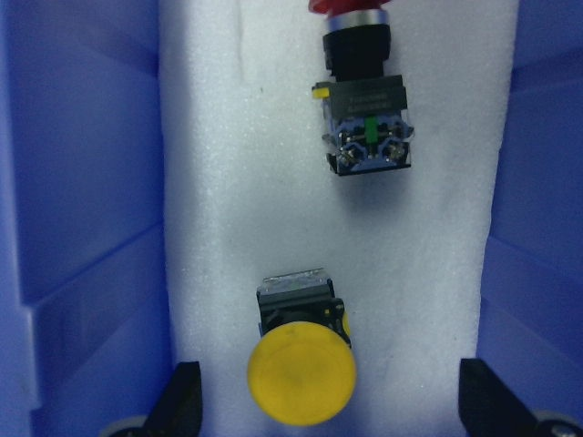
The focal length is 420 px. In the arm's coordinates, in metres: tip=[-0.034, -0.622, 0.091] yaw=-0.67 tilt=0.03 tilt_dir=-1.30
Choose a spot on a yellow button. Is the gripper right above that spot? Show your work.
Yellow button: pixel (301, 379)
Going straight down, the gripper lands at: (326, 371)
Gap right in the image ≈ -0.010 m
Gap up in the image ≈ 0.005 m
Image right, in the arm's axes = (cos(yaw), sin(yaw)) = (cos(-0.67), sin(-0.67)) = (0.784, -0.621)
Image up, in the arm's axes = (-sin(yaw), cos(yaw)) = (0.621, 0.784)
Move = gap right × image right + gap up × image up = -0.010 × (0.784, -0.621) + 0.005 × (0.621, 0.784) = (-0.005, 0.010) m
New position = tip + move = (-0.034, -0.622) + (-0.005, 0.010) = (-0.039, -0.612) m
Distance to move = √((-0.005)² + 0.010²) = 0.011 m
Lined up (within 0.02 m)? 0.011 < 0.02, so yes
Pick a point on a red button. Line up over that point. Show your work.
Red button: pixel (364, 118)
Going straight down, the gripper lands at: (326, 371)
Gap right in the image ≈ 0.020 m
Gap up in the image ≈ 0.097 m
Image right, in the arm's axes = (cos(yaw), sin(yaw)) = (cos(-0.67), sin(-0.67)) = (0.784, -0.621)
Image up, in the arm's axes = (-sin(yaw), cos(yaw)) = (0.621, 0.784)
Move = gap right × image right + gap up × image up = 0.020 × (0.784, -0.621) + 0.097 × (0.621, 0.784) = (0.076, 0.064) m
New position = tip + move = (-0.034, -0.622) + (0.076, 0.064) = (0.042, -0.558) m
Distance to move = √(0.076² + 0.064²) = 0.099 m
Lined up already (within 0.02 m)? 0.099 ≥ 0.02, so no
